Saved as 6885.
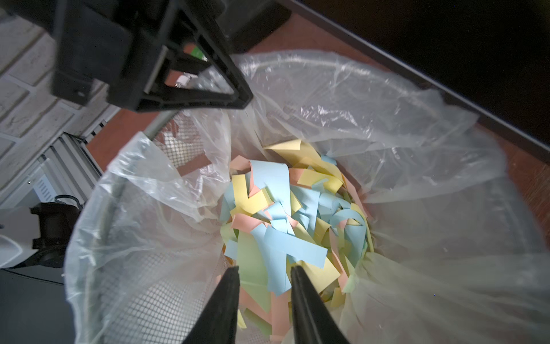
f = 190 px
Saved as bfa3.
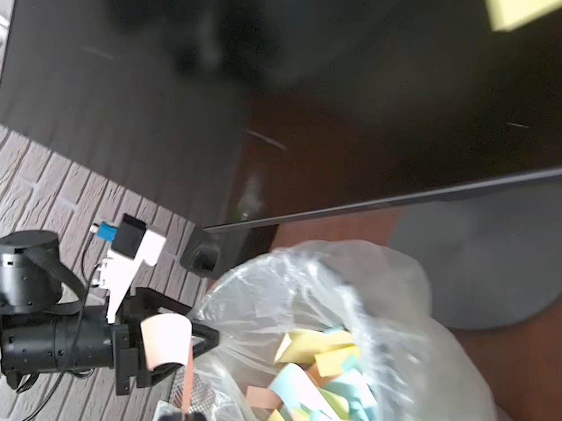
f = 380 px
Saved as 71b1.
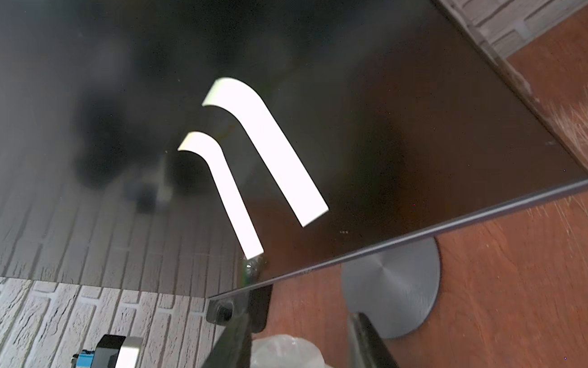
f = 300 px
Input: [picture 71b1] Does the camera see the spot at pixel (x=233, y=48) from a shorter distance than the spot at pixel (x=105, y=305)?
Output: yes
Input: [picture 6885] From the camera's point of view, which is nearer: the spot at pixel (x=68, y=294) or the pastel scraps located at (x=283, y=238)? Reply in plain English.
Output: The spot at pixel (x=68, y=294), by the look of it.
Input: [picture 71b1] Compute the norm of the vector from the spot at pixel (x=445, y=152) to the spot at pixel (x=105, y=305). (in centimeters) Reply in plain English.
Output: Roughly 87.4 centimetres in a straight line.
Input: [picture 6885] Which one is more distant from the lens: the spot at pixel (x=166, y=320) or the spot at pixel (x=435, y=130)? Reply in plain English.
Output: Farther: the spot at pixel (x=166, y=320)
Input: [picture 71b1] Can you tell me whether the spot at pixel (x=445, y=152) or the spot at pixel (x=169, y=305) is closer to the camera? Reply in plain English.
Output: That's the spot at pixel (x=445, y=152).
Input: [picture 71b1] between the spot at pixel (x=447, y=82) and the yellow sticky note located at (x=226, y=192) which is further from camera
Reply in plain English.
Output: It's the yellow sticky note located at (x=226, y=192).
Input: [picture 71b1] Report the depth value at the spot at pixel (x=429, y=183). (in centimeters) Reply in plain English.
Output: Close to 20.6 centimetres.
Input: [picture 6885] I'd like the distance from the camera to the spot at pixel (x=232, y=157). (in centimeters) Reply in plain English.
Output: The spot at pixel (x=232, y=157) sits about 22.0 centimetres away.
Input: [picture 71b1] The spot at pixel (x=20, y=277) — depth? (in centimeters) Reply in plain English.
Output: Roughly 46.3 centimetres.
